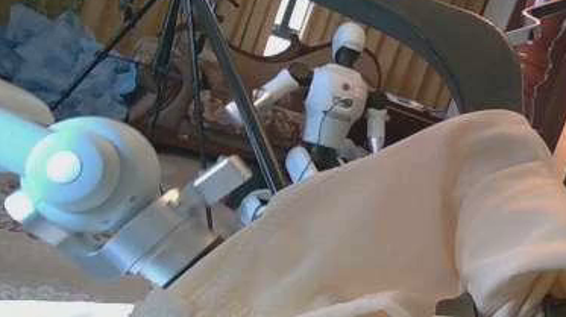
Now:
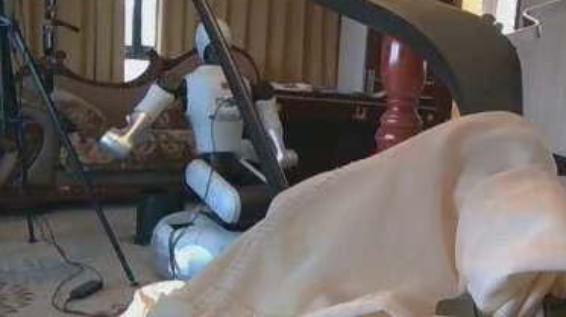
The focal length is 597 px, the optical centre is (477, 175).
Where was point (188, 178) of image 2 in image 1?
[288, 161]
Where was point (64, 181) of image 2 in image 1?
[185, 130]
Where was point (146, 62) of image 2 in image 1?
[287, 43]
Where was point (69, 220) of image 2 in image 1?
[177, 166]
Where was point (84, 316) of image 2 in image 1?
hidden
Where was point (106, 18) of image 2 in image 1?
out of view
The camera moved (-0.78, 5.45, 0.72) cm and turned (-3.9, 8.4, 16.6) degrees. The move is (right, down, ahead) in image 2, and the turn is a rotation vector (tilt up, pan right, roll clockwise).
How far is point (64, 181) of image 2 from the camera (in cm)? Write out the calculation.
Same point in image 1: (185, 130)
Lens distortion: too large to triangulate
Depth ≈ 316.2 cm
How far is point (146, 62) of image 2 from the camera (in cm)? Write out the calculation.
Same point in image 1: (287, 43)
Lens distortion: small
Without the rotation = (287, 43) rotated by (3.9, -8.4, -16.6) degrees = (143, 68)
Disparity in y = 68 - 62 = 6 px, too small to triangulate
Depth ≈ 471.9 cm
